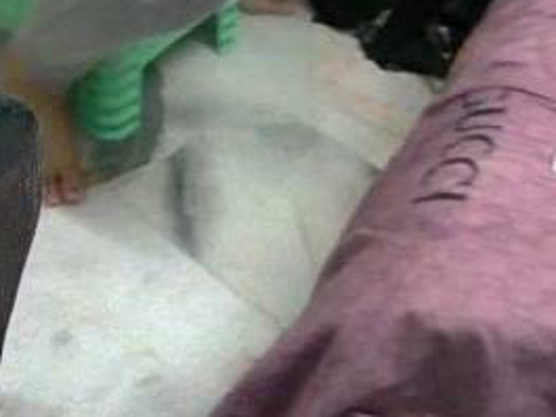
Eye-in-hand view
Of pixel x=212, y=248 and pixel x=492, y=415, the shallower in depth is pixel x=492, y=415.
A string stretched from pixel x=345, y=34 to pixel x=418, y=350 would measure 36.5 inches.
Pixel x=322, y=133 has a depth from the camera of 47.1 inches.
